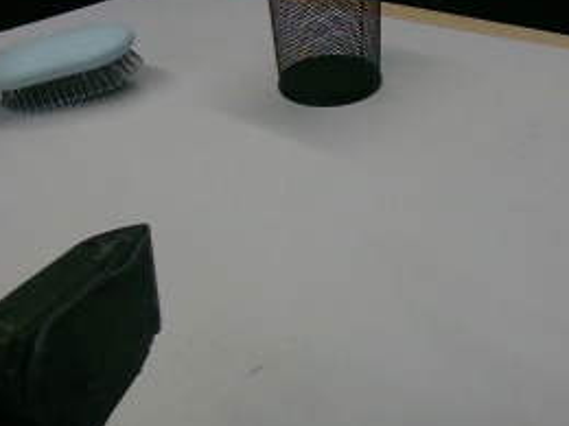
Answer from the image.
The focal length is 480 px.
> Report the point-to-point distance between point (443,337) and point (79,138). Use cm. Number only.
28.7
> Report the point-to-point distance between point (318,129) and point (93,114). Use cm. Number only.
18.0
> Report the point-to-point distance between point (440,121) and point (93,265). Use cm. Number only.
29.3
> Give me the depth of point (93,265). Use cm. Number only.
7.1
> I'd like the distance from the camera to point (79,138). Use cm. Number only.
35.7
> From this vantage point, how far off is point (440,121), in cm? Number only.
32.1
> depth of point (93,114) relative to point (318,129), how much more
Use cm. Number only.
5.6
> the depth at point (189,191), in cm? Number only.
29.2
